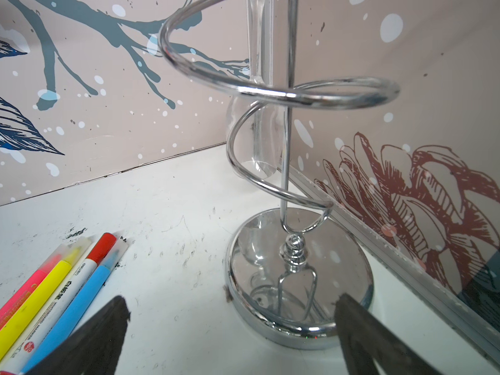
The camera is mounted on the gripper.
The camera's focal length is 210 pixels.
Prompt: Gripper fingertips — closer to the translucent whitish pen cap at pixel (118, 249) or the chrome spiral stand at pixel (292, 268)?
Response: the chrome spiral stand

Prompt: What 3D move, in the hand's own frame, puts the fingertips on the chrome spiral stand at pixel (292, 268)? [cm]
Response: 6.1cm right, 7.8cm down and 9.4cm forward

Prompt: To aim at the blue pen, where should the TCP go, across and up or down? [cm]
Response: 15.7cm left and 11.1cm down

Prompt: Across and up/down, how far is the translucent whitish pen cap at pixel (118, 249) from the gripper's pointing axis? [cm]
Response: 14.3cm left and 9.8cm down

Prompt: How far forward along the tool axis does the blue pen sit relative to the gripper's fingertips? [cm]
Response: approx. 6.0cm

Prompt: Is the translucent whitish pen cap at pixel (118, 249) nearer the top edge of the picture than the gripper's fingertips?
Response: yes

